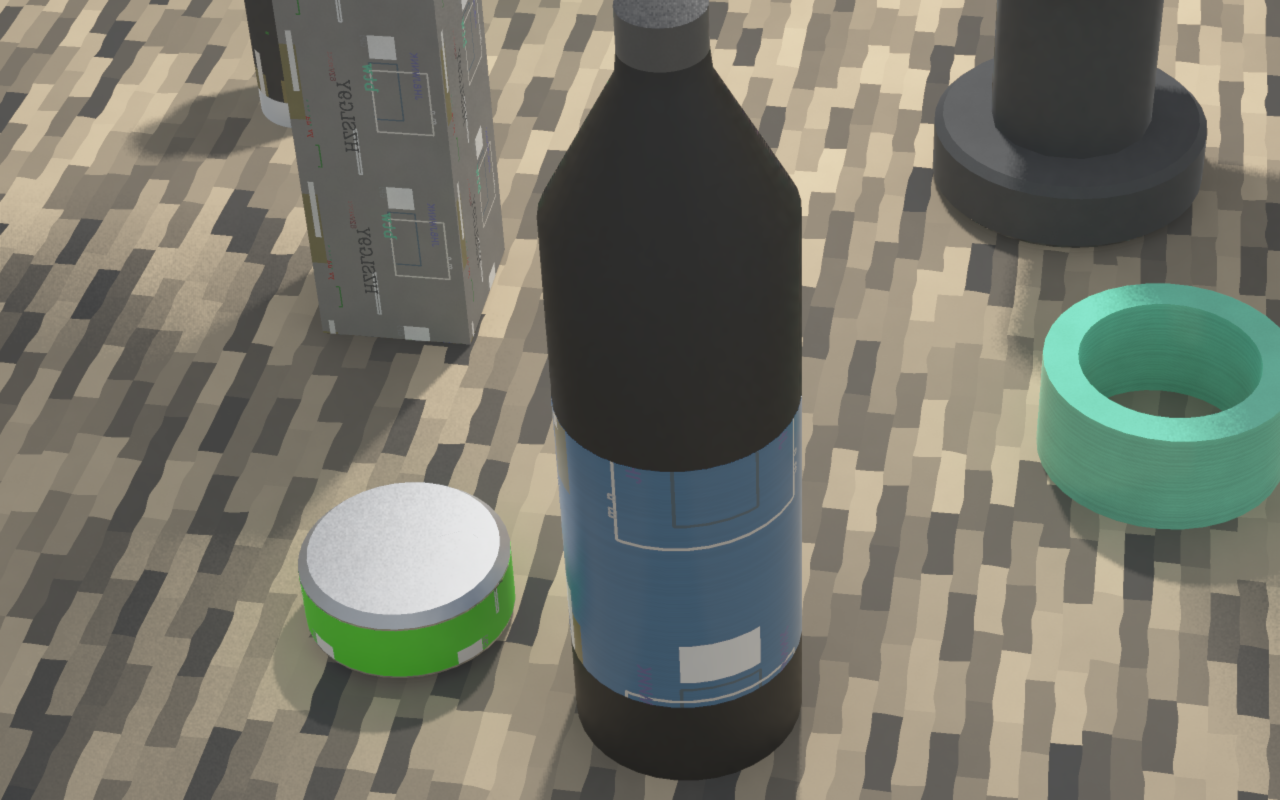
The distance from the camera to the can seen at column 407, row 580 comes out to 99.4 cm.
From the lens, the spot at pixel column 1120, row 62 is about 116.7 cm away.
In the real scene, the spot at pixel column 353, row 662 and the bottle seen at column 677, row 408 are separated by 22.7 cm, point to point.
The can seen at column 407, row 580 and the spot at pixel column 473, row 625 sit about 3.1 cm from each other.
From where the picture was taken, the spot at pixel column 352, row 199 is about 112.1 cm away.
